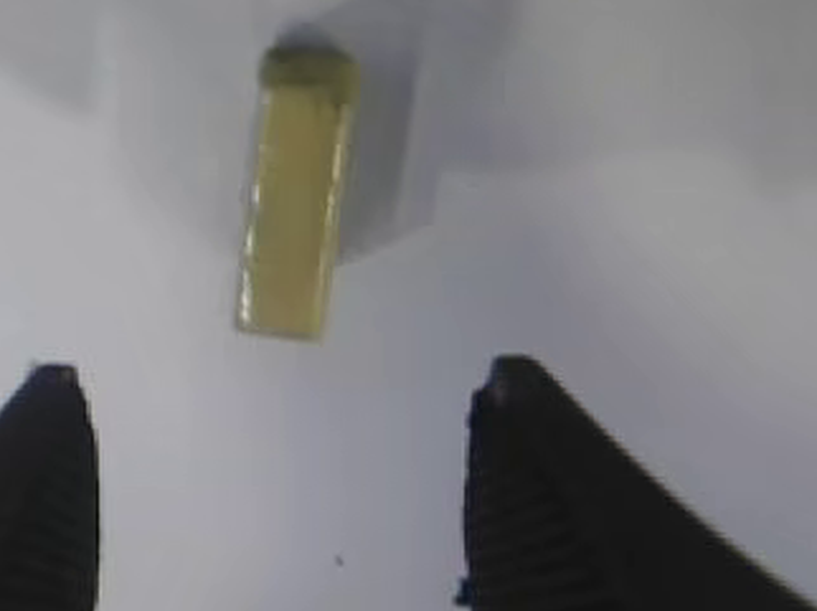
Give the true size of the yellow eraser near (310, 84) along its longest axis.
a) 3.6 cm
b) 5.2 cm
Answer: a
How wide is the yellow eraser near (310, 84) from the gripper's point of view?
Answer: 1.1 cm
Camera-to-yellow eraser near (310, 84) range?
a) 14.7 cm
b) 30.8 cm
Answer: a
